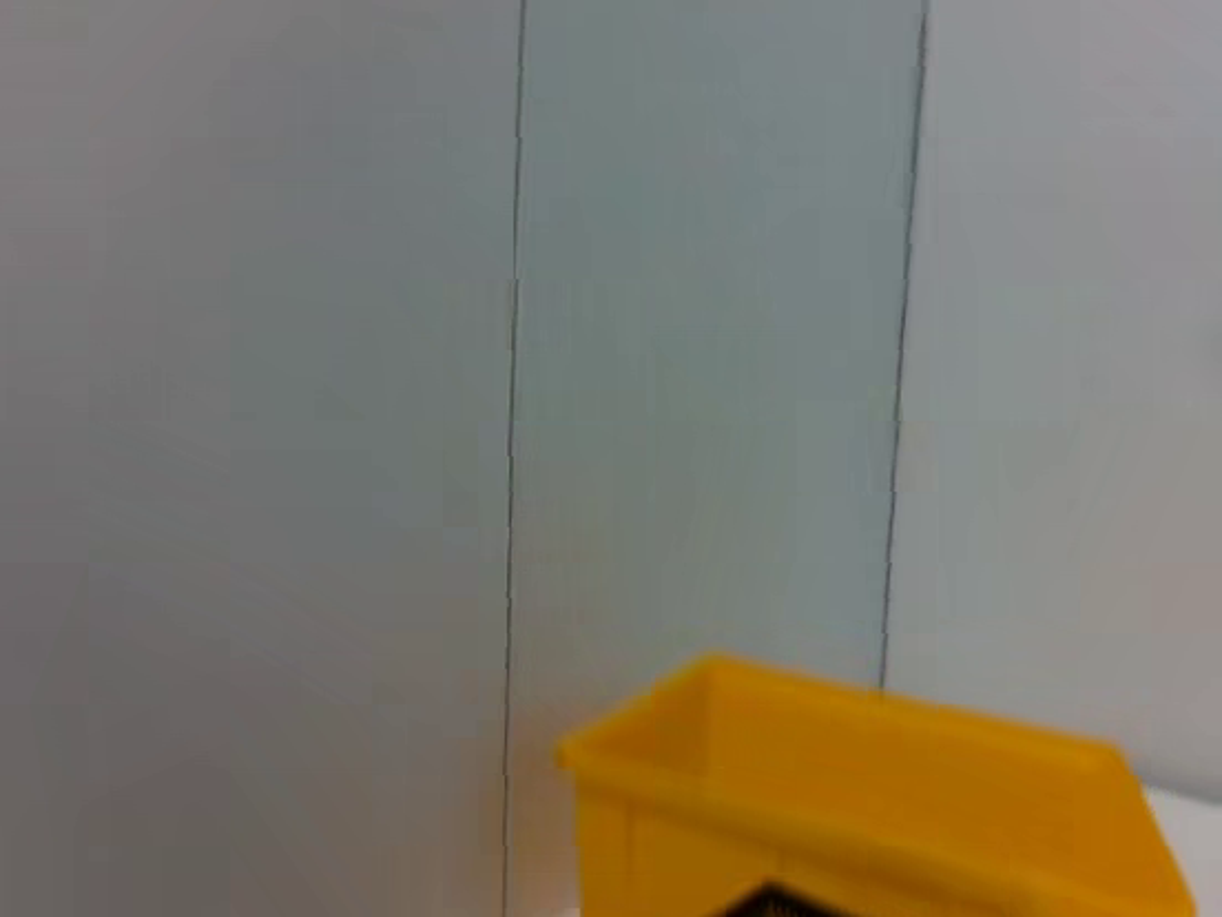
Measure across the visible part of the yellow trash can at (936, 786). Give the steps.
True span ≈ 22.9 cm
Opposite edges: (574, 786), (1141, 786)
Span in pixels = 1141 - 574 = 567 px
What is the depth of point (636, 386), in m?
0.651
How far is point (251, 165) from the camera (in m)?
0.455
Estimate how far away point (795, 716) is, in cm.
62.1
